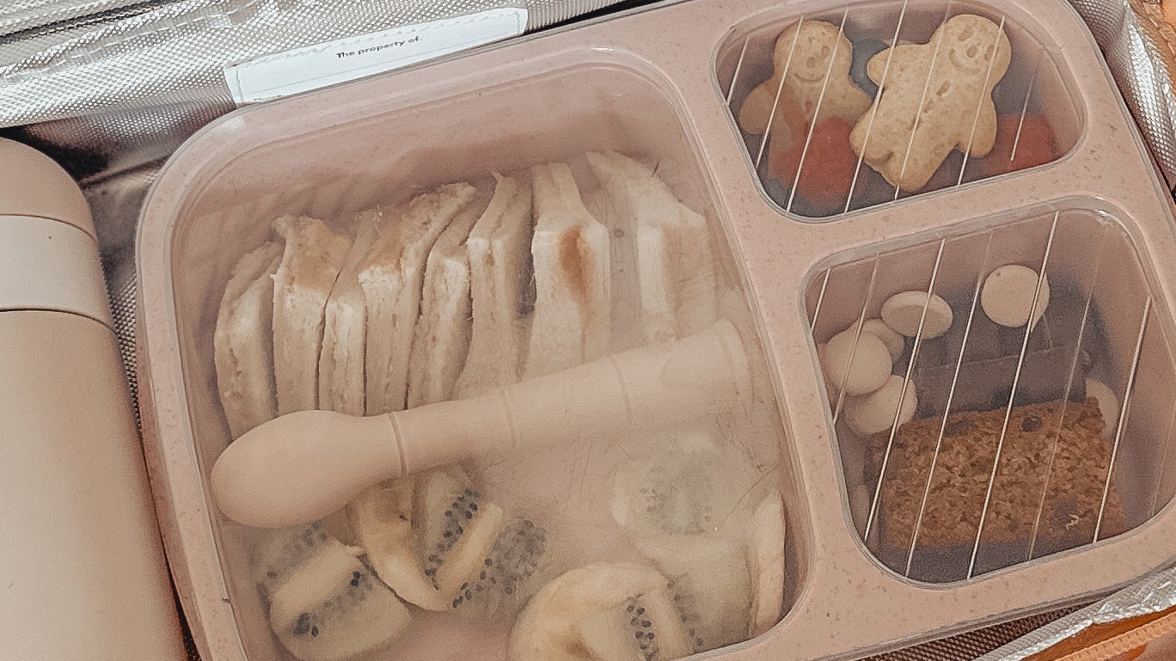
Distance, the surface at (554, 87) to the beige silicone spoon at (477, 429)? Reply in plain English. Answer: Approximately 8.9 cm.
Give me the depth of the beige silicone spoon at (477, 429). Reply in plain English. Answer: I'd say 68.3 cm.
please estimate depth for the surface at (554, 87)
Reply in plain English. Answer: Depth: 72.8 cm.
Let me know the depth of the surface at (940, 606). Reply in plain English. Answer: About 65.5 cm.
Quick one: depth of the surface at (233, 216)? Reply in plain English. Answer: 72.4 cm or so.
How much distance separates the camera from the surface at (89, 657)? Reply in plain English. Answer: Approximately 64.3 cm.
